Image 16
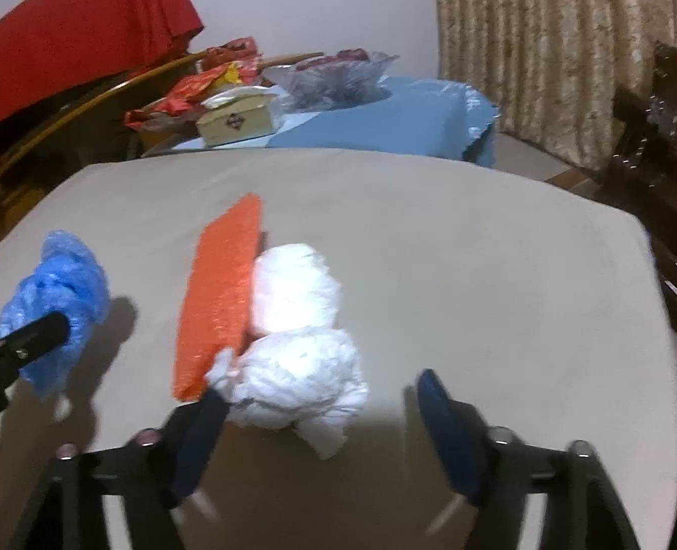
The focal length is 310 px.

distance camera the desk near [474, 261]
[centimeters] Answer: Roughly 18.7cm.
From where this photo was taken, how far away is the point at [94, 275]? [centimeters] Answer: Roughly 13.9cm.
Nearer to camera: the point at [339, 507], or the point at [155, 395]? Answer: The point at [339, 507].
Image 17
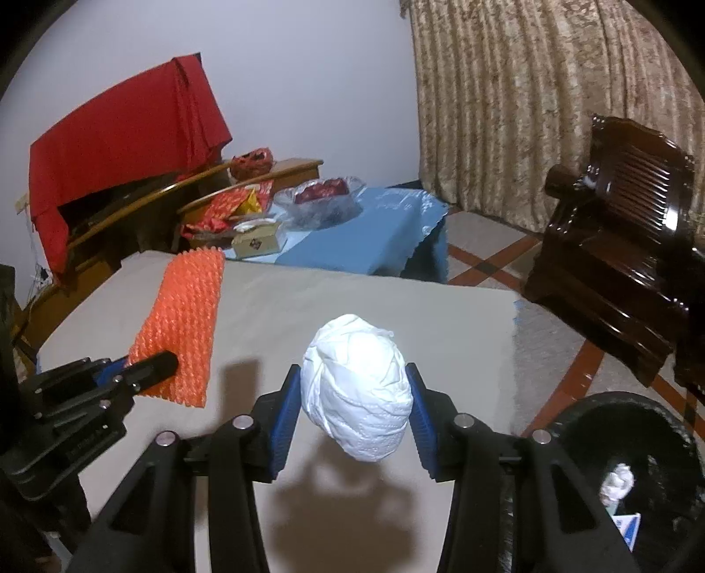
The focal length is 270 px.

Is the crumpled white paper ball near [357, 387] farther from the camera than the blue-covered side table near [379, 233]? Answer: Nope.
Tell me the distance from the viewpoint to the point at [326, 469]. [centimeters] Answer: Roughly 22.6cm.
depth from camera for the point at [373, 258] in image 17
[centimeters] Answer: Roughly 54.0cm.
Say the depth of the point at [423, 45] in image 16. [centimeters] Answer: Roughly 170.8cm.
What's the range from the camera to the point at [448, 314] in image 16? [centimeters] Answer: Roughly 16.1cm.
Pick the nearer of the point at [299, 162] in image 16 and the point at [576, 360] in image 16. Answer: The point at [576, 360] in image 16.
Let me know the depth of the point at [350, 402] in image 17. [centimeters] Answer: Roughly 9.6cm.
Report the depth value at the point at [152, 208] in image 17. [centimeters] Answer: Roughly 109.5cm.
